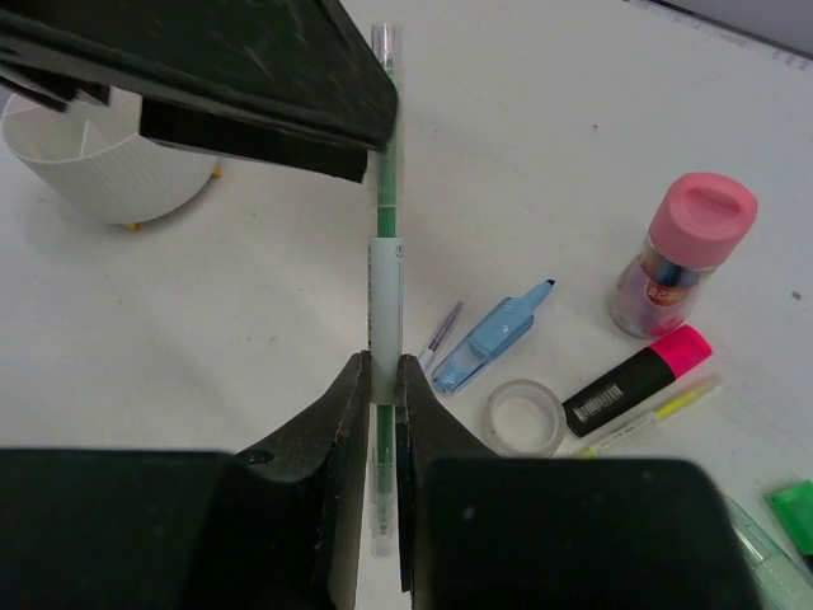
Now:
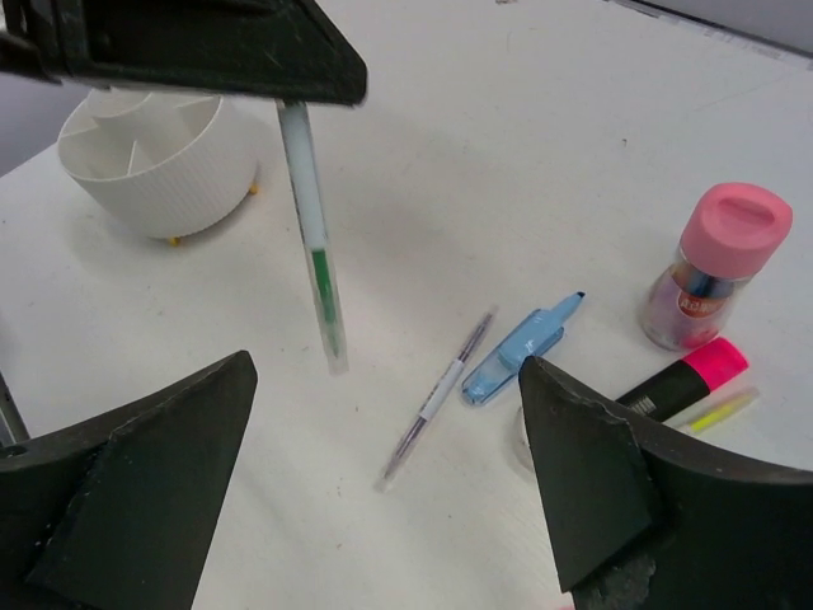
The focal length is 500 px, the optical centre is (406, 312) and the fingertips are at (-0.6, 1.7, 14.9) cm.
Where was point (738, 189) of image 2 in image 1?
[706, 180]
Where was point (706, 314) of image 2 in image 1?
[673, 303]
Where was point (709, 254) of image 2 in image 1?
[677, 244]
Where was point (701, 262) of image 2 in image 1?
[669, 251]
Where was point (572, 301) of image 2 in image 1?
[542, 289]
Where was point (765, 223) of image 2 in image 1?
[731, 213]
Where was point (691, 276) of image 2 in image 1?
[659, 265]
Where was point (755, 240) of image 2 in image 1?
[721, 231]
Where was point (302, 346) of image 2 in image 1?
[270, 335]
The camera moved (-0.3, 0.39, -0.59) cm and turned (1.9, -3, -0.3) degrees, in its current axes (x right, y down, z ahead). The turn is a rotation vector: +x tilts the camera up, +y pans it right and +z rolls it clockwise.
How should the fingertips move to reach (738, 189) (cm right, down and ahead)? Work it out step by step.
Match in image 1: (706, 180)
Lens distortion: small
Without the rotation = (706, 180) rotated by (-1.9, 3, 0.3) degrees = (741, 195)
Disparity in y = 195 - 189 = 6 px, too small to triangulate
Depth ≈ 23.7 cm
Right of the camera ≈ 16.0 cm
Down from the camera ≈ -5.9 cm
Offset = (right, down, depth) - fingertips = (16.0, -5.9, 23.7) - (-0.6, 1.7, 14.9) = (16.6, -7.6, 8.8) cm
If I closed now, would that point be between the fingertips? no
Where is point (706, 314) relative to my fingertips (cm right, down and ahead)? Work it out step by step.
Match in image 1: (673, 303)
Lens distortion: small
Without the rotation = (673, 303) rotated by (-1.9, 3, 0.3) degrees = (708, 321)
Disparity in y = 321 - 314 = 7 px, too small to triangulate
Depth ≈ 29.2 cm
Right of the camera ≈ 17.8 cm
Down from the camera ≈ 0.1 cm
Offset = (right, down, depth) - fingertips = (17.8, 0.1, 29.2) - (-0.6, 1.7, 14.9) = (18.4, -1.6, 14.3) cm
If I closed now, would that point be between the fingertips? no
